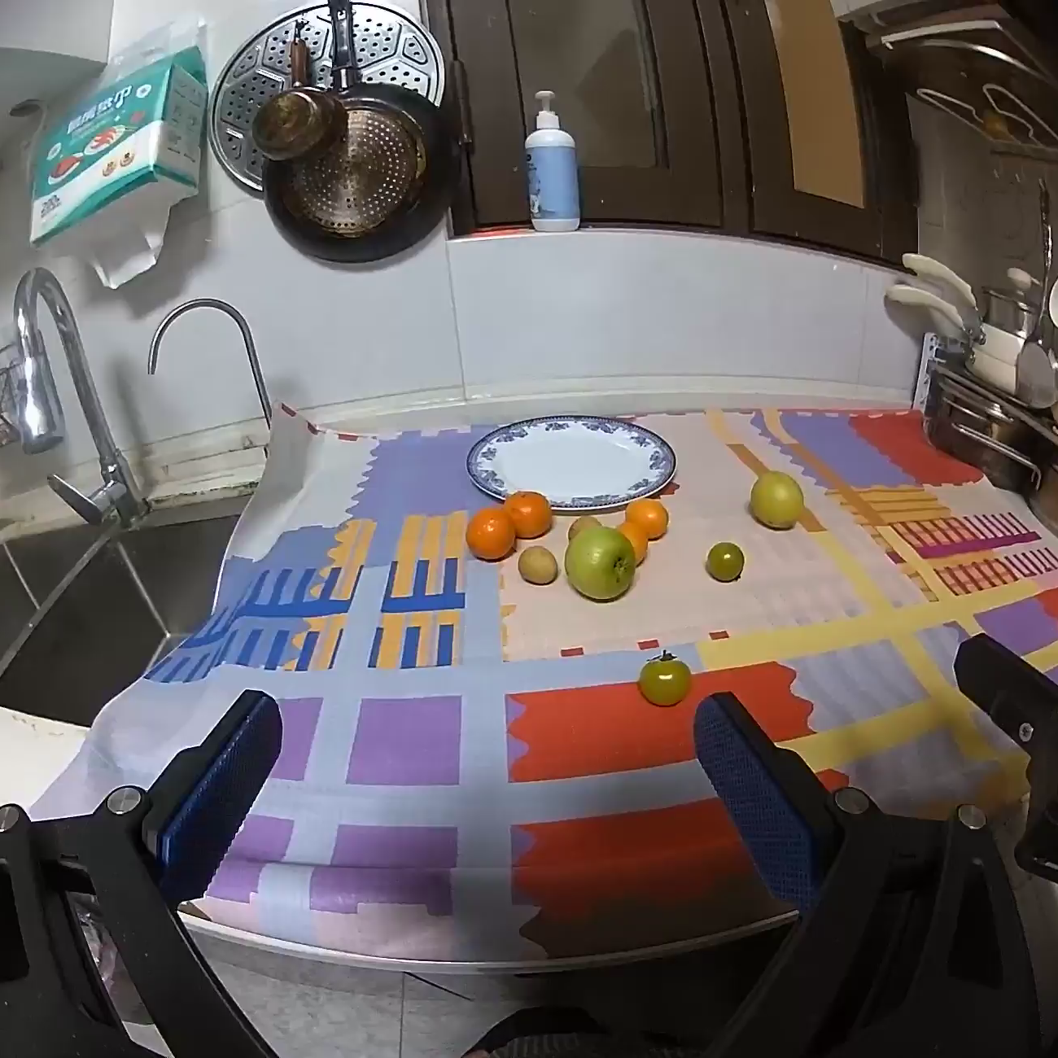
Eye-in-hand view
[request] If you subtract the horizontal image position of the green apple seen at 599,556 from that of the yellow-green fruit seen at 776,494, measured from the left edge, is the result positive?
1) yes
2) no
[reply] 1
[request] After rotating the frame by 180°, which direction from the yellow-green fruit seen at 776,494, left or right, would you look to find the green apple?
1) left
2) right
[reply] 2
